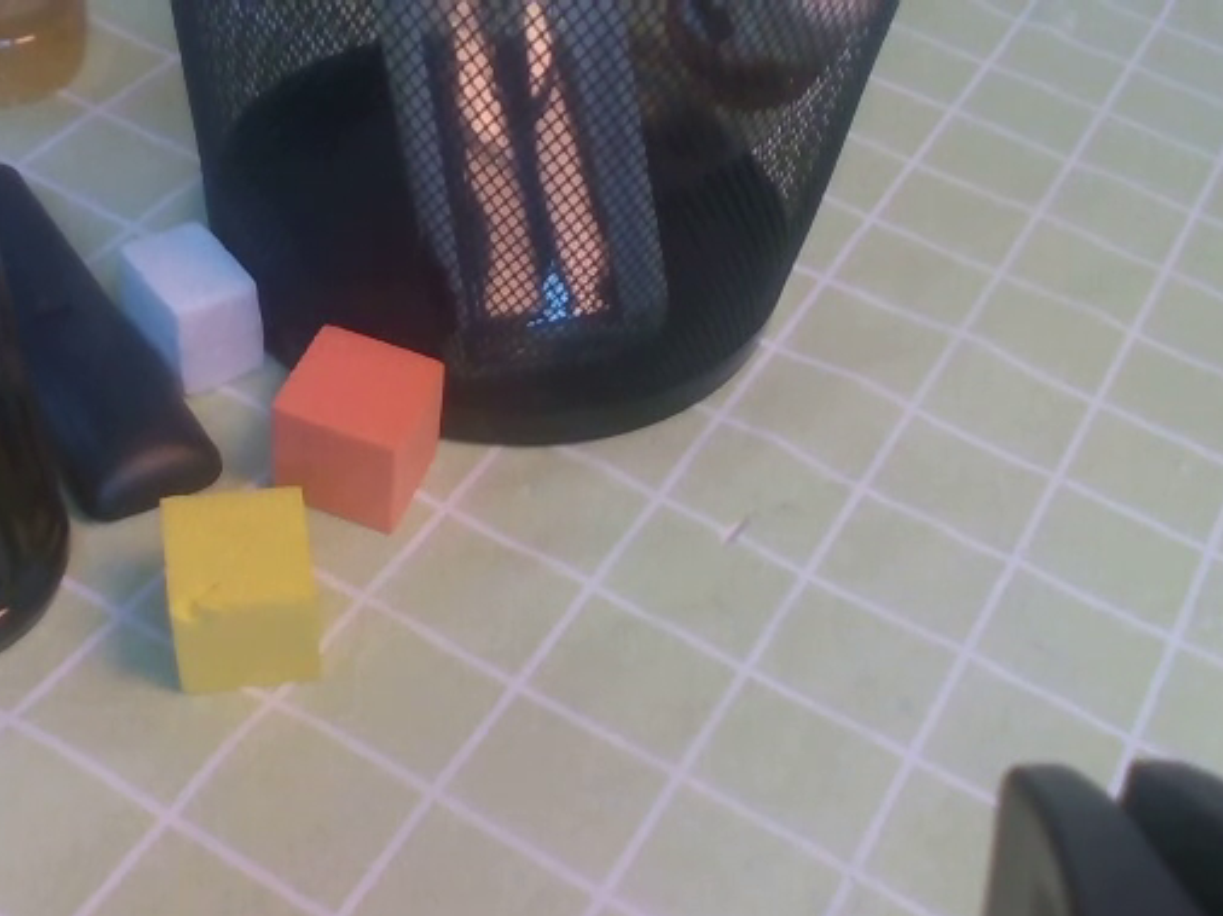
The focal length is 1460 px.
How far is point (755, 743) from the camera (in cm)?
38.6
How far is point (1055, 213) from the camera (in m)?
0.541
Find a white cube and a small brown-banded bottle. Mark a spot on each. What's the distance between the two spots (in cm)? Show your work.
White cube: pixel (187, 291), depth ≈ 41.4 cm
Small brown-banded bottle: pixel (15, 49), depth ≈ 49.5 cm
Gap across the image ≈ 12.5 cm
Depth gap = 49.5 - 41.4 = 8.1 cm
Straight-line distance = √(gap across the image² + depth gap²) = √(12.5² + 8.1²) = 14.9 cm
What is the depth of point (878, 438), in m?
0.461
